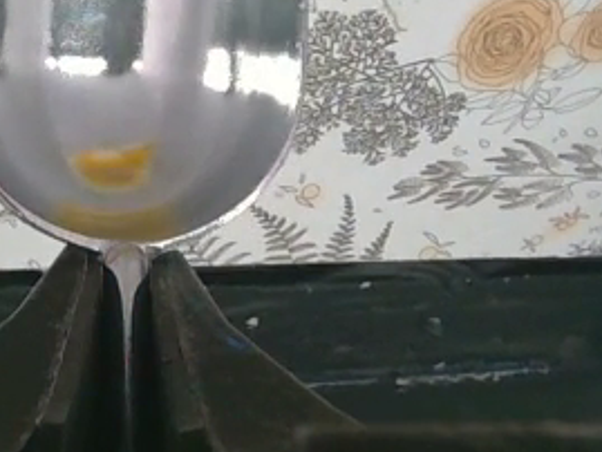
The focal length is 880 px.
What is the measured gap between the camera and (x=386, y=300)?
0.412 meters

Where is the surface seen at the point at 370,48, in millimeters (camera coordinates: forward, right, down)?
(315, 24, -63)

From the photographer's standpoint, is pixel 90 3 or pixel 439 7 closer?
pixel 90 3

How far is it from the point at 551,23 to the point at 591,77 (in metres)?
0.036

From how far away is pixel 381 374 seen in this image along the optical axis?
0.447 m

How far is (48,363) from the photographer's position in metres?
0.090

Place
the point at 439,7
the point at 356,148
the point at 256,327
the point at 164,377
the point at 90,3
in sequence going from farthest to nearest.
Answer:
the point at 256,327 > the point at 356,148 > the point at 439,7 > the point at 90,3 > the point at 164,377

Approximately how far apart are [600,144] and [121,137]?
0.299 metres

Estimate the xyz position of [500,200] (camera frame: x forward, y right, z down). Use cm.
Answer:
(39.0, 8.2, -1.2)

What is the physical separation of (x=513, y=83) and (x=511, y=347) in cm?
16.5

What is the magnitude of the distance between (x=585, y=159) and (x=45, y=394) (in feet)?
1.123

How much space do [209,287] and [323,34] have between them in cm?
12.2

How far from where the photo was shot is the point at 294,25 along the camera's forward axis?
0.141m

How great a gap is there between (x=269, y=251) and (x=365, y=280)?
5.4cm

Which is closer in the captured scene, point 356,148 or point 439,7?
point 439,7

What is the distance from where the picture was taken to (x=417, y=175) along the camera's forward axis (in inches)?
14.34

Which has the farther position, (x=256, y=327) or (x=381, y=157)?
(x=256, y=327)

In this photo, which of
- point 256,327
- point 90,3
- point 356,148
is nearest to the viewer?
point 90,3

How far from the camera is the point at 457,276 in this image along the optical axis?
1.370ft

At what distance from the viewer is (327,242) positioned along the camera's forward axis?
373 mm

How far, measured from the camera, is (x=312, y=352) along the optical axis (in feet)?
1.383

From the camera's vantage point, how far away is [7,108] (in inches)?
4.83

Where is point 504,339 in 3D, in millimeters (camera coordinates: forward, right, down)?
(460, 97, 54)
